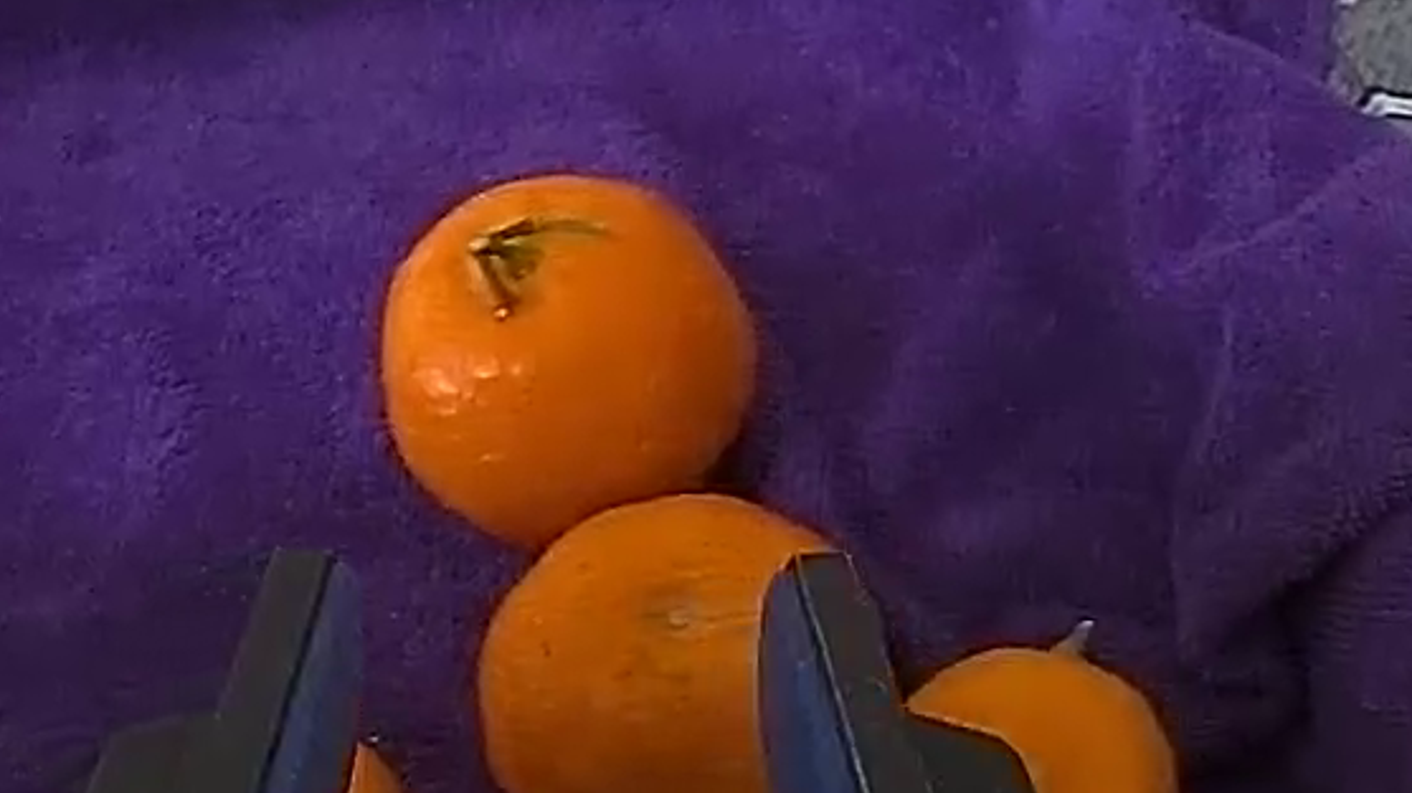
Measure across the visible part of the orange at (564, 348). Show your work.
Actual size ≈ 4.0 cm
Edges: (390, 415), (733, 284)
Apparent size = √((733 − 390)² + (415 − 284)²) = 367 px
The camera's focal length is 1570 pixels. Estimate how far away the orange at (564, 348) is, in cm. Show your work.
Depth = focal length × actual size ÷ apparent size = 1570 × 4.0 ÷ 367 = 17.1 cm
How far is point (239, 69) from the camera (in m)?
0.262
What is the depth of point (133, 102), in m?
0.263
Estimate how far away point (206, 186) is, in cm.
24.3
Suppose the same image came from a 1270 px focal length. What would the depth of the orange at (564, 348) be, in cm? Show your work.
Depth = focal length × actual size ÷ apparent size = 1270 × 4.0 ÷ 367 = 13.8 cm
